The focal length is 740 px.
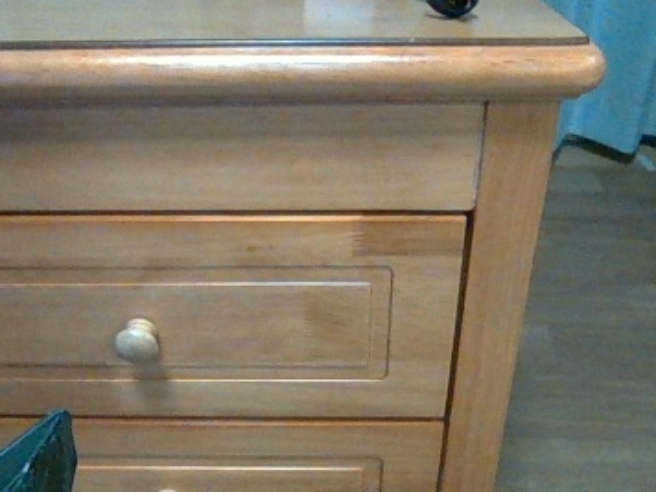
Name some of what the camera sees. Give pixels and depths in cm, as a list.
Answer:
- drawer [137, 316]: 43.5 cm

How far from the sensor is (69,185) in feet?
1.293

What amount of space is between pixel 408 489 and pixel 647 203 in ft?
3.294

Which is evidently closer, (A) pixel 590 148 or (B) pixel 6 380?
(B) pixel 6 380

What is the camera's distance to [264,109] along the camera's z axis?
37.2 cm

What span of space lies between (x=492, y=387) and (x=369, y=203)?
0.502 feet

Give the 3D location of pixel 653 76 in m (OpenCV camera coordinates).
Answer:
(0.610, -0.318, 1.399)

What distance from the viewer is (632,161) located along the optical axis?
1502mm

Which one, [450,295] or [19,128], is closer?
[19,128]

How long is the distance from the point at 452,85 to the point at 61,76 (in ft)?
0.621

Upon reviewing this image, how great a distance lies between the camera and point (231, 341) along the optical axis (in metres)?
0.446

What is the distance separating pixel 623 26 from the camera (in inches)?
53.19

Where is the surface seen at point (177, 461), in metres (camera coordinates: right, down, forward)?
(-0.104, 0.149, 0.500)

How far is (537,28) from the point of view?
1.238 feet

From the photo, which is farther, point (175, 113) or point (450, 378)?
point (450, 378)

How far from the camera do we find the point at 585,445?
2.673ft

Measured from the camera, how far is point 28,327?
1.438ft

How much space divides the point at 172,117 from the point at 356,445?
25.3 centimetres
